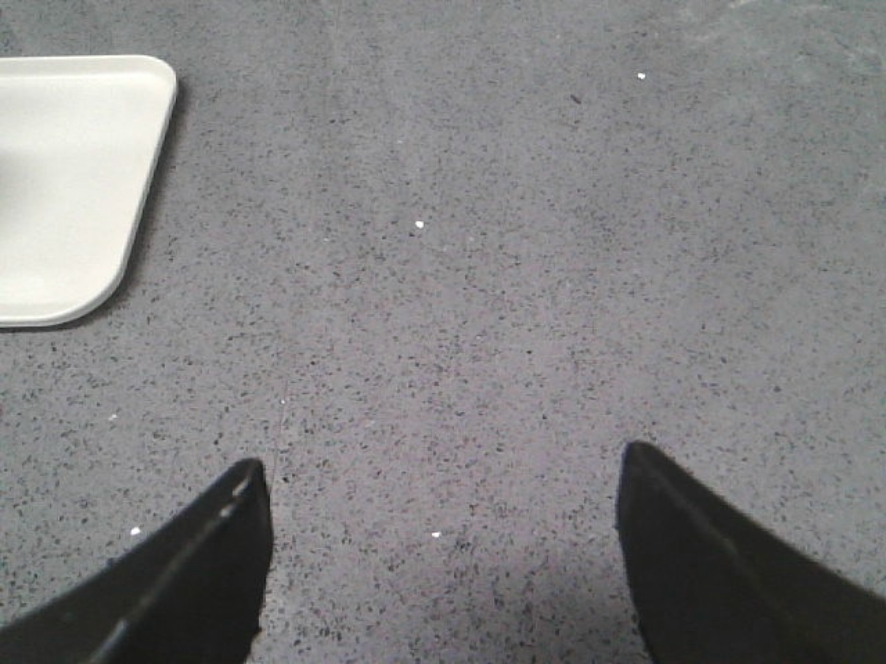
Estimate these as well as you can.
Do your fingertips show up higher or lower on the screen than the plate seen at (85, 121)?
lower

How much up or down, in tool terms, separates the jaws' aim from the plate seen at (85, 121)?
up 0.03 metres

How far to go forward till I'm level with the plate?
~0.36 metres

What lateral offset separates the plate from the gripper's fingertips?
left 0.23 metres

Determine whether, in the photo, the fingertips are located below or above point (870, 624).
above

